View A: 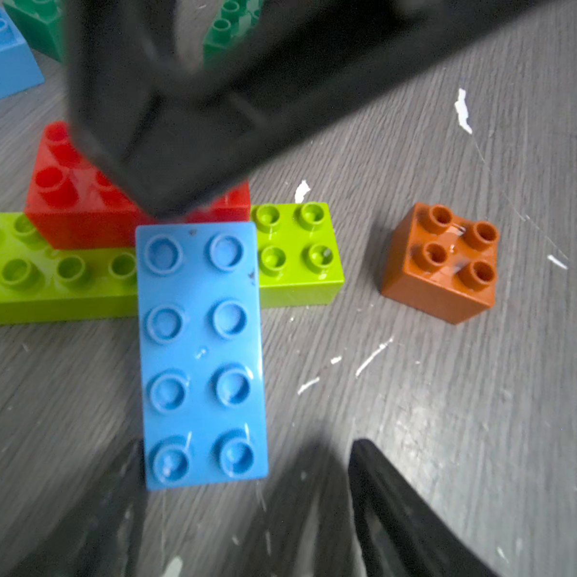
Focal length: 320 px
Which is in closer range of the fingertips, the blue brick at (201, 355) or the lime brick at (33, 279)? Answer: It's the blue brick that's closer.
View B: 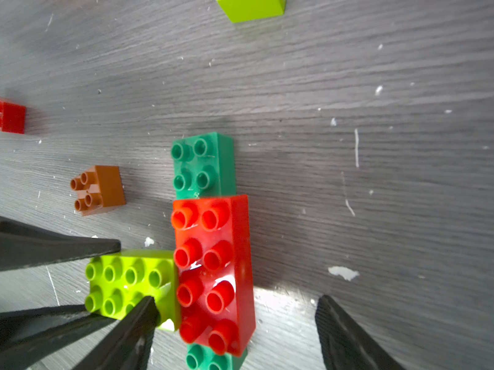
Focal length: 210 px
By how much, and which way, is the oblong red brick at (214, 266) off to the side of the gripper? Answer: Should be 0.5 inches left.
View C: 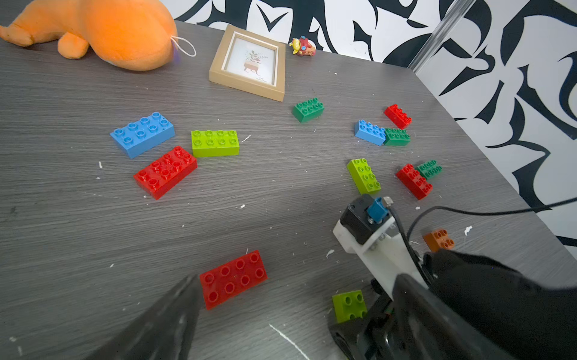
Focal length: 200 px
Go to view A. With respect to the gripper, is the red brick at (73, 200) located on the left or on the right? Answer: Going by the photo, left.
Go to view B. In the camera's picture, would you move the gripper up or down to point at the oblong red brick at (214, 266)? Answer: Shift up.
